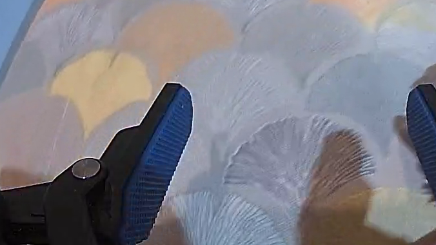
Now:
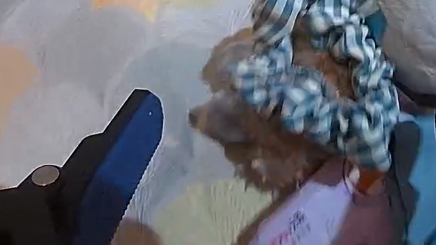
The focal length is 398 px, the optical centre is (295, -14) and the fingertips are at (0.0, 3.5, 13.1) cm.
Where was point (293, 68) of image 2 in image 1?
out of view
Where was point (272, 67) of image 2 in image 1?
out of view
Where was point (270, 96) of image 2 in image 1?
out of view
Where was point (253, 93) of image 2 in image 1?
out of view
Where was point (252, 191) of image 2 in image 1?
[433, 205]
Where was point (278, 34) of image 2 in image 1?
out of view
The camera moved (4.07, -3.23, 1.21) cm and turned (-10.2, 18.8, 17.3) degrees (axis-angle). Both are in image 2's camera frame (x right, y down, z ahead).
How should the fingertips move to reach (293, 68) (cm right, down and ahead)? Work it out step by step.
Match in image 1: out of view, so can't triangulate
Depth by eye: about 12.1 cm
Right of the camera = (x - centre x) * depth / focal length = (293 - 295) * 12.1 / 398 = -0.1 cm
Down from the camera = (y - centre y) * depth / focal length = (68 - (-14)) * 12.1 / 398 = 2.5 cm
Offset = (right, down, depth) - fingertips = (-0.1, 2.5, 12.1) - (0.0, 3.5, 13.1) = (-0.1, -1.0, -1.0) cm
Between the fingers? maybe
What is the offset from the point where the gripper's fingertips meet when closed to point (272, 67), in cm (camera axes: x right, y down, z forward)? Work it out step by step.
Match in image 1: out of view, so can't triangulate
Depth by eye: about 12.0 cm
Right of the camera = (x - centre x) * depth / focal length = (272 - 295) * 12.0 / 398 = -0.7 cm
Down from the camera = (y - centre y) * depth / focal length = (67 - (-14)) * 12.0 / 398 = 2.4 cm
Offset = (right, down, depth) - fingertips = (-0.7, 2.4, 12.0) - (0.0, 3.5, 13.1) = (-0.7, -1.1, -1.1) cm
Between the fingers? maybe
